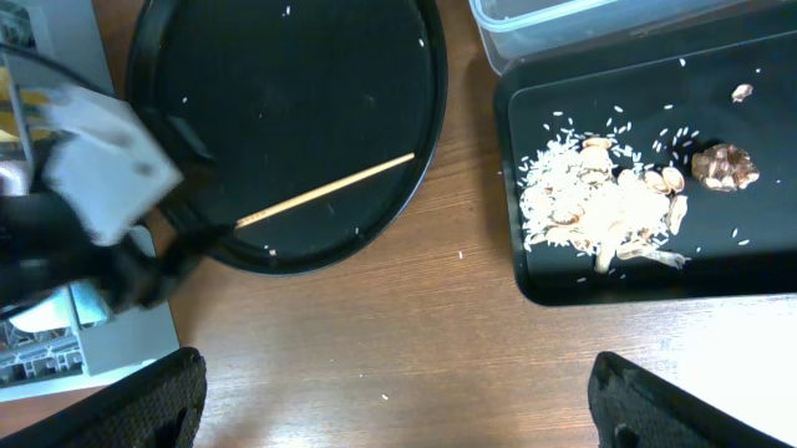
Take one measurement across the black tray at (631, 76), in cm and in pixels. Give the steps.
Actual span: about 19.9 cm
Edge pixels: (644, 38), (659, 299)
Span in pixels = sqrt((659 - 644)^2 + (299 - 38)^2) = 261 px
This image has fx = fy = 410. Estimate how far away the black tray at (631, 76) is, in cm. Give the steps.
Depth = focal length * actual span / span in pixels = 410 * 19.9 / 261 = 31.3 cm
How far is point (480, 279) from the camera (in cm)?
36.4
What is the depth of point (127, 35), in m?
0.47
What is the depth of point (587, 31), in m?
0.29
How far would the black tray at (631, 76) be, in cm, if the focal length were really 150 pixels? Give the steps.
Depth = focal length * actual span / span in pixels = 150 * 19.9 / 261 = 11.4 cm
